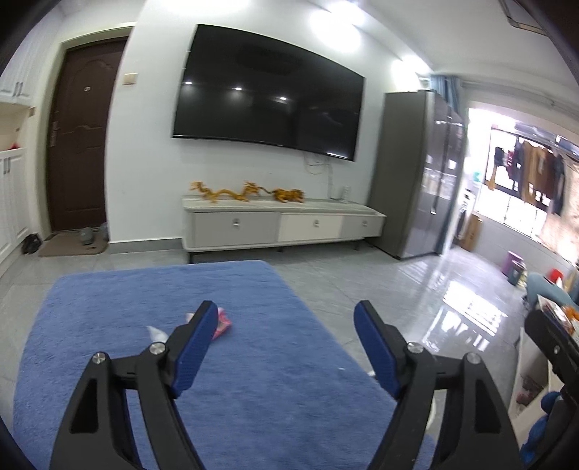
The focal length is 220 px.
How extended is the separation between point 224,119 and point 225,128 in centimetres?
7.0

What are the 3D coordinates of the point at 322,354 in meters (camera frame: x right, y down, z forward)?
(0.060, 0.182, 0.328)

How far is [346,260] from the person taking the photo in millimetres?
1854

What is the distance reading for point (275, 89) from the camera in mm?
1328

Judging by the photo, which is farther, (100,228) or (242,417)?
(100,228)

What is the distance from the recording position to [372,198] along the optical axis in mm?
2237

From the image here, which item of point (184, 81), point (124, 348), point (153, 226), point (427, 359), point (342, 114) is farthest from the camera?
point (342, 114)

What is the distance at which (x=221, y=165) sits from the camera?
4.796 feet

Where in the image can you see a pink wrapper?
(223, 323)

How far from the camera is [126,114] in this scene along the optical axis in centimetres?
99.2

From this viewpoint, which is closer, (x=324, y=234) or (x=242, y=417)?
(x=242, y=417)

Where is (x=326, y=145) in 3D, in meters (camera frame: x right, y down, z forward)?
(0.336, -0.815, 1.715)

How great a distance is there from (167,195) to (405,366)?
1611mm

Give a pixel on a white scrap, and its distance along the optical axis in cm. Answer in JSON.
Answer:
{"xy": [156, 333], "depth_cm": 30.0}

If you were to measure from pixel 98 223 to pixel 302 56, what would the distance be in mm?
2343

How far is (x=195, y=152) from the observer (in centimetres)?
133.7

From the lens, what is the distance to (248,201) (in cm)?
151.3

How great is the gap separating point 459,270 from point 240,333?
2734 mm

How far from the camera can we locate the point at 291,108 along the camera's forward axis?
4.743ft

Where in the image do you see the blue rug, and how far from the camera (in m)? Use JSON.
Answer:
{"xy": [109, 325], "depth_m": 0.275}
